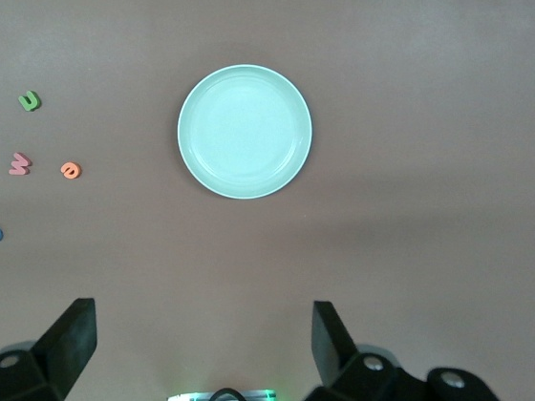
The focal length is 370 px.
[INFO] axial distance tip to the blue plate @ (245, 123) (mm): 408
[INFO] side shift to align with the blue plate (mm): right: 35
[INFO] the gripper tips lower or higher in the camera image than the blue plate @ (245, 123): lower
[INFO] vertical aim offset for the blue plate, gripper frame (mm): up: 91
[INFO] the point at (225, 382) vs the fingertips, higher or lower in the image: lower
